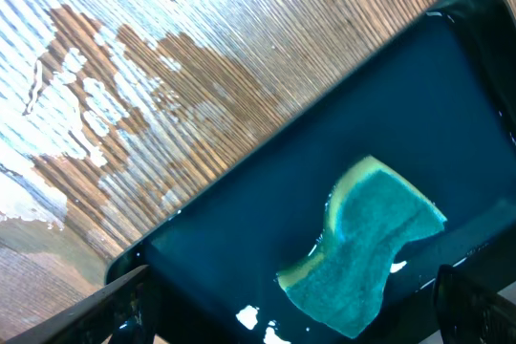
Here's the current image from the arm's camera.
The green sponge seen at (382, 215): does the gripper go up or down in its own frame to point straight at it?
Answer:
Down
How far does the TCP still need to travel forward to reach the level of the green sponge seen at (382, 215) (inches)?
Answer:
3.6 in
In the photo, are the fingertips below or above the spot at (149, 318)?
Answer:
Above
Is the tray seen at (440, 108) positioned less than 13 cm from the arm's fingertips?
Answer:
No
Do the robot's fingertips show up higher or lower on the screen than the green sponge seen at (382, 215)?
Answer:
Lower
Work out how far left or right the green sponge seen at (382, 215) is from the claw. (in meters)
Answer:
0.054 m right
